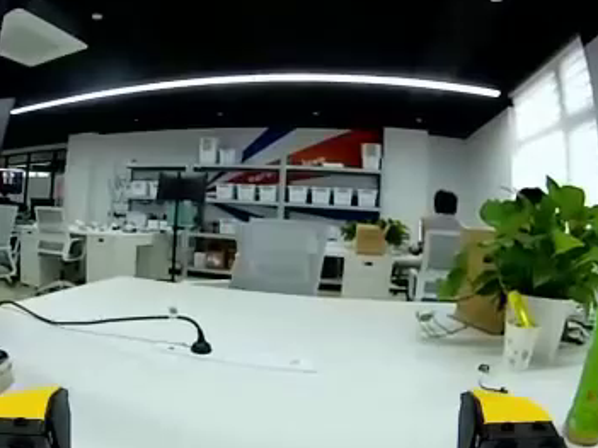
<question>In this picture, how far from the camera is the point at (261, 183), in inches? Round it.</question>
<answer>roughly 207 inches</answer>
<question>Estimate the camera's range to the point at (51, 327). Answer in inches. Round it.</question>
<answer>roughly 22 inches</answer>
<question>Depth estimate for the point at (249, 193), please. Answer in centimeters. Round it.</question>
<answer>roughly 524 centimeters</answer>
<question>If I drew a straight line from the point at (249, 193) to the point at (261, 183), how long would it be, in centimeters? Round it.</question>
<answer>roughly 23 centimeters</answer>
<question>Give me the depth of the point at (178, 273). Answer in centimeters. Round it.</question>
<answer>roughly 446 centimeters</answer>
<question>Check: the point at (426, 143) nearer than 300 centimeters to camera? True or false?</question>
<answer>false</answer>
